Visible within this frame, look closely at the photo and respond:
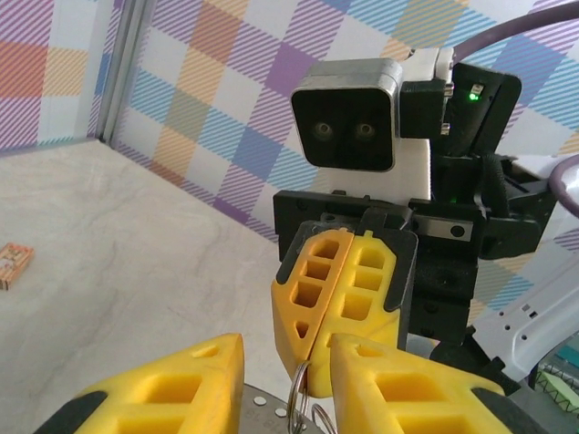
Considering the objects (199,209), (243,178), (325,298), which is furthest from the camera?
(243,178)

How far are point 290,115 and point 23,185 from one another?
18.61 inches

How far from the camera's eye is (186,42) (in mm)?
722

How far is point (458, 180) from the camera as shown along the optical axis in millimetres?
229

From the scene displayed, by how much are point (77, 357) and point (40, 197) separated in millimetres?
289

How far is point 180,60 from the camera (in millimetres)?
737

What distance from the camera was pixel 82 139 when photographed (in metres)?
0.755

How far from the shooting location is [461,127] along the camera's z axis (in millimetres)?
209

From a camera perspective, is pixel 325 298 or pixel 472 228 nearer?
pixel 325 298

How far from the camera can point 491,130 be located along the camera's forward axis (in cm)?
22.6

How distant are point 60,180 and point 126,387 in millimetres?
627

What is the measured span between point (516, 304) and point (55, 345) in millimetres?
514

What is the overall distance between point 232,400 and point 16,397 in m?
0.335

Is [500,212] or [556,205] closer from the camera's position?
[500,212]

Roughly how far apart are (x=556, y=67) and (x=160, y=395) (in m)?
0.748

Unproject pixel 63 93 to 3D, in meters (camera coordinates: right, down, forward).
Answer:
(-0.430, -0.235, 0.668)

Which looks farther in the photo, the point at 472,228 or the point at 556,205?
the point at 556,205

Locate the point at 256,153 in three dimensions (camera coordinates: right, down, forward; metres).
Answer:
(-0.070, -0.135, 0.762)

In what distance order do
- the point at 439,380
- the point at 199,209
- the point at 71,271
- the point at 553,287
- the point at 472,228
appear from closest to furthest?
the point at 439,380 → the point at 472,228 → the point at 553,287 → the point at 71,271 → the point at 199,209

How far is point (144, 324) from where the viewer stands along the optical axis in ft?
1.379

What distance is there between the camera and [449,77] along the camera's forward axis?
0.469 ft

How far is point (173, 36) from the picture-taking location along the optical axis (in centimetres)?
72.4

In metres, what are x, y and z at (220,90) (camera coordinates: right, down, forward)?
(-0.144, -0.261, 0.738)
